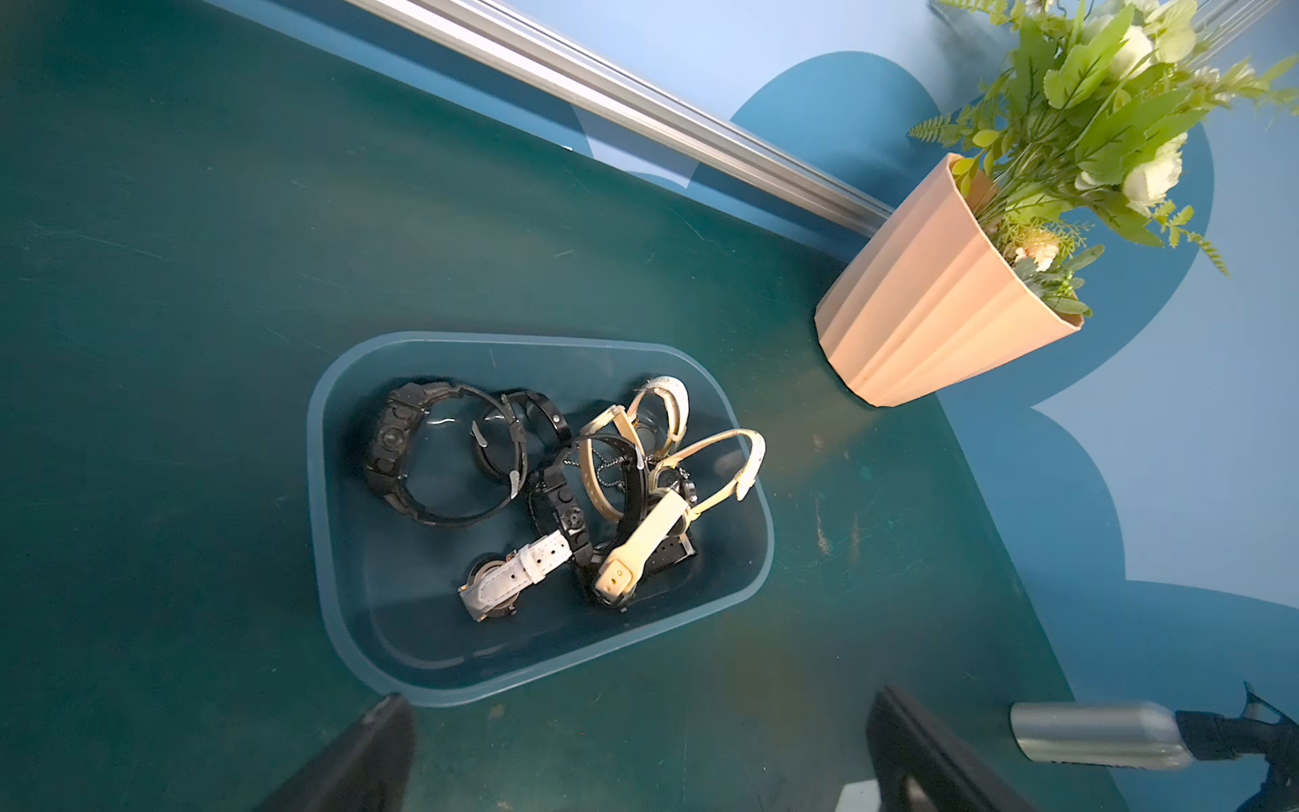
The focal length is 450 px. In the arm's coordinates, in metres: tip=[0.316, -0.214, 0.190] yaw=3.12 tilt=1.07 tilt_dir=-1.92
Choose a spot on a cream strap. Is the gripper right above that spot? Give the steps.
Cream strap: pixel (616, 415)
Going straight down, the gripper lands at: (500, 695)
Error right in the image ~ 0.061 m
Error up in the image ~ 0.151 m
Image right, in the arm's axes = (cos(yaw), sin(yaw)) = (cos(3.12), sin(3.12)) = (-1.000, 0.022)
Image up, in the arm's axes = (-sin(yaw), cos(yaw)) = (-0.022, -1.000)
Move = error right * image right + error up * image up = 0.061 * (-1.000, 0.022) + 0.151 * (-0.022, -1.000) = (-0.064, -0.150) m
Target = tip + move = (0.316, -0.214) + (-0.064, -0.150) = (0.252, -0.364) m
Distance to move = sqrt((-0.064)**2 + (-0.150)**2) = 0.163 m
Lined up (within 0.02 m)? 0.163 >= 0.02, so no
